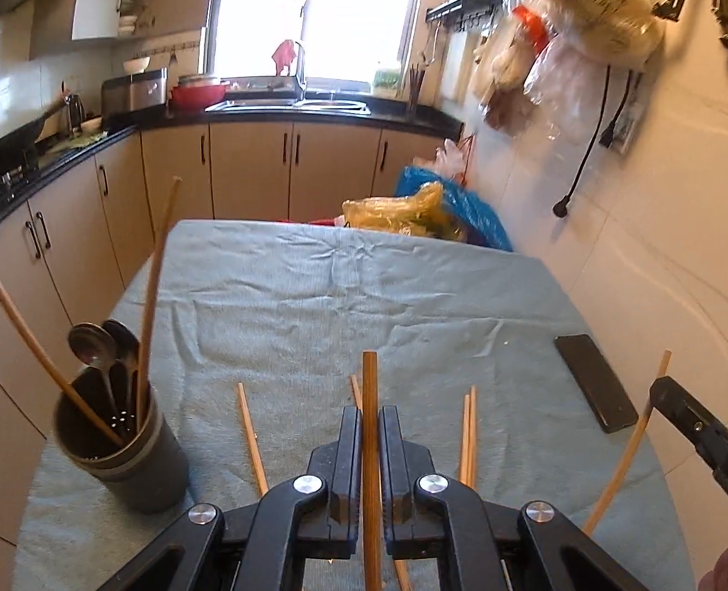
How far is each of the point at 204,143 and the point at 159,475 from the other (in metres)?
1.472

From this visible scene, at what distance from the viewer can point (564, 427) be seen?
1.056 feet

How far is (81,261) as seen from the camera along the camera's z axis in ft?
3.059

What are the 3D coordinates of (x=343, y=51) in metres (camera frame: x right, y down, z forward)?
(-0.125, -1.407, 1.598)

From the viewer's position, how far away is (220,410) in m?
0.286

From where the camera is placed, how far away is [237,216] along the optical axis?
153.5cm

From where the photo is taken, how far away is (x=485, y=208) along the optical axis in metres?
0.941

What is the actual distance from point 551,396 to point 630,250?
366 mm

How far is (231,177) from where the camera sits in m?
1.404

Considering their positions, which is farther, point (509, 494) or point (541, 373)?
point (541, 373)

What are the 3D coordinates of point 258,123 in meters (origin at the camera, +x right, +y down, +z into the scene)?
(-0.440, -0.731, 1.269)

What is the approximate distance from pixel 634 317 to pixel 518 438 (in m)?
0.384

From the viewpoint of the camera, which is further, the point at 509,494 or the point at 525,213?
the point at 525,213

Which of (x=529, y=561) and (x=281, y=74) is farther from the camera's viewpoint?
(x=281, y=74)

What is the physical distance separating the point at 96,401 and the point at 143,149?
1.544 metres

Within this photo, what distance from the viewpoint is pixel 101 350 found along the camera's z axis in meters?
0.176

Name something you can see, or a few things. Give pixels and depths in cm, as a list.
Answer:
- cloth-covered table [317, 300]: 43.1 cm
- dark utensil holder [122, 456]: 14.6 cm

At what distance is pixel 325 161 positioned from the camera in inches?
55.32
